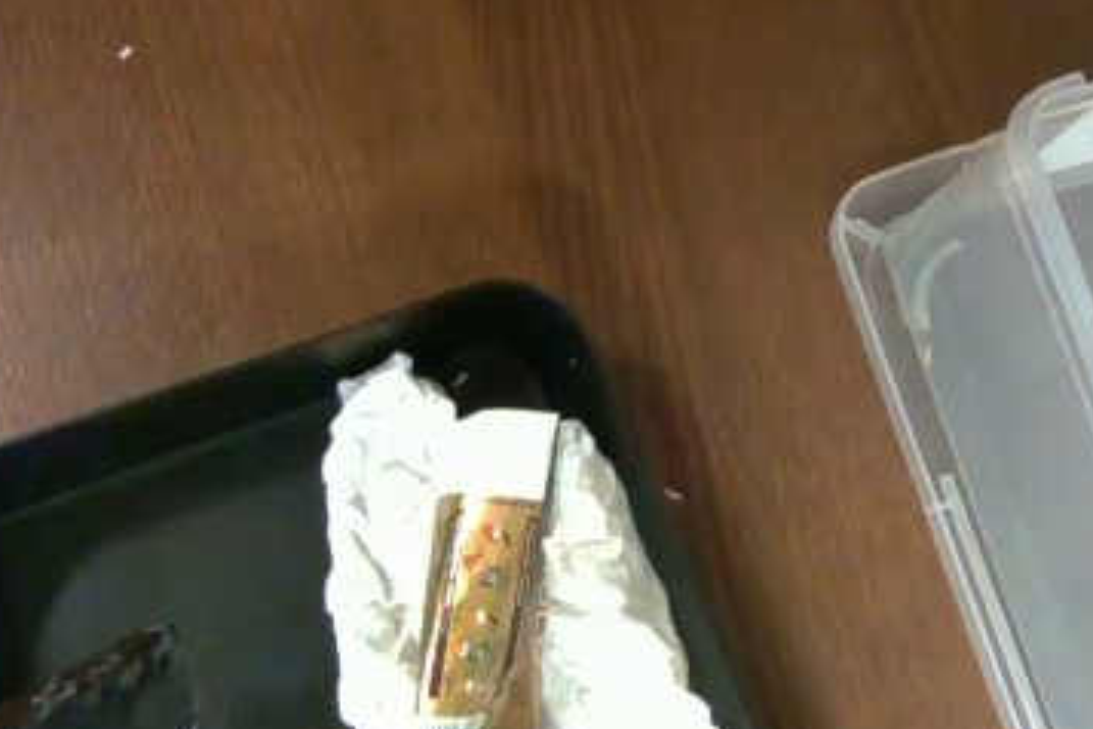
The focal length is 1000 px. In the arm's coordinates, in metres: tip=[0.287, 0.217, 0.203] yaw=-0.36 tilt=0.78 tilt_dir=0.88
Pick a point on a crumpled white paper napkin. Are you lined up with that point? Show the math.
Crumpled white paper napkin: at (613, 663)
Where the gripper would land if lowered straight down: (476, 629)
Offset right in the picture ≈ 0.040 m
Offset up in the picture ≈ -0.009 m
Picture right, in the arm's axes = (cos(yaw), sin(yaw)) = (cos(-0.36), sin(-0.36)) = (0.936, -0.352)
Picture up, in the arm's axes = (-sin(yaw), cos(yaw)) = (0.352, 0.936)
Move = offset right × picture right + offset up × picture up = 0.040 × (0.936, -0.352) + (-0.009) × (0.352, 0.936) = (0.034, -0.023) m
New position = tip + move = (0.287, 0.217) + (0.034, -0.023) = (0.321, 0.194) m
Distance to move = √(0.034² + (-0.023)²) = 0.041 m
Lined up (within 0.02 m)? 0.041 ≥ 0.02, so no
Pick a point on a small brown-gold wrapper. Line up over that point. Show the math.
Small brown-gold wrapper: at (479, 614)
Where the gripper would land if lowered straight down: (476, 629)
Offset right in the picture ≈ 0.001 m
Offset up in the picture ≈ 0.004 m
Picture right, in the arm's axes = (cos(yaw), sin(yaw)) = (cos(-0.36), sin(-0.36)) = (0.936, -0.352)
Picture up, in the arm's axes = (-sin(yaw), cos(yaw)) = (0.352, 0.936)
Move = offset right × picture right + offset up × picture up = 0.001 × (0.936, -0.352) + 0.004 × (0.352, 0.936) = (0.002, 0.003) m
New position = tip + move = (0.287, 0.217) + (0.002, 0.003) = (0.289, 0.220) m
Distance to move = √(0.002² + 0.003²) = 0.004 m
Lined up already (within 0.02 m)? 0.004 < 0.02, so yes
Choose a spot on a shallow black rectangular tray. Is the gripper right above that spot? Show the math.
Shallow black rectangular tray: at (50, 540)
Where the gripper would land if lowered straight down: (476, 629)
Offset right in the picture ≈ -0.109 m
Offset up in the picture ≈ 0.021 m
Picture right, in the arm's axes = (cos(yaw), sin(yaw)) = (cos(-0.36), sin(-0.36)) = (0.936, -0.352)
Picture up, in the arm's axes = (-sin(yaw), cos(yaw)) = (0.352, 0.936)
Move = offset right × picture right + offset up × picture up = -0.109 × (0.936, -0.352) + 0.021 × (0.352, 0.936) = (-0.095, 0.058) m
New position = tip + move = (0.287, 0.217) + (-0.095, 0.058) = (0.192, 0.275) m
Distance to move = √((-0.095)² + 0.058²) = 0.111 m
Lined up (within 0.02 m)? 0.111 ≥ 0.02, so no
